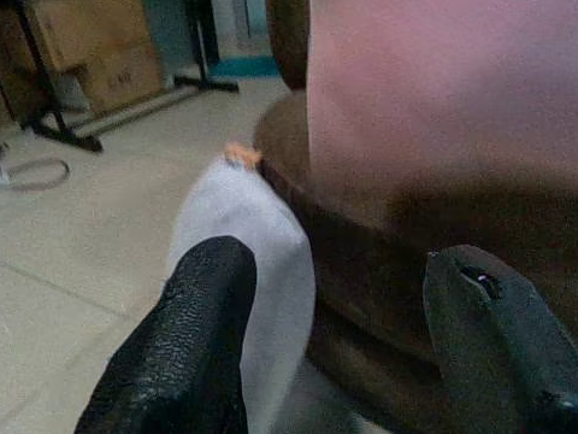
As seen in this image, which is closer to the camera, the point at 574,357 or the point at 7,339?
the point at 574,357

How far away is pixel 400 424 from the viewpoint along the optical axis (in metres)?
0.673

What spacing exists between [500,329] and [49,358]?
0.920 m

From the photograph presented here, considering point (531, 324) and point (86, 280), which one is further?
point (86, 280)

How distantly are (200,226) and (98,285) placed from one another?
1.892 ft

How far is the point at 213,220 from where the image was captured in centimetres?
50.1

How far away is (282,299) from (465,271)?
375 millimetres

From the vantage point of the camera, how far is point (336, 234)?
1.662 ft

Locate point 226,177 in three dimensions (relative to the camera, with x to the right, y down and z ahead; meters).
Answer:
(-0.066, -0.043, 0.538)

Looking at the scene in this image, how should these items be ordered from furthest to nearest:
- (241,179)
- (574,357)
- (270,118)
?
(270,118)
(241,179)
(574,357)

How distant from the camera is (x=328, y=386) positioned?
74.2cm

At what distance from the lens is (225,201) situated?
50.3cm

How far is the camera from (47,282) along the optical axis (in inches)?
40.18

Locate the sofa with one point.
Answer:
(500,218)

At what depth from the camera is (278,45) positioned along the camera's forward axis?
0.728 meters

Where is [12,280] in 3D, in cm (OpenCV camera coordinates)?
(-57.7, 13.3, 103.6)

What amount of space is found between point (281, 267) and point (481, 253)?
350 millimetres

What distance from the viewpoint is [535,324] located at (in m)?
0.066
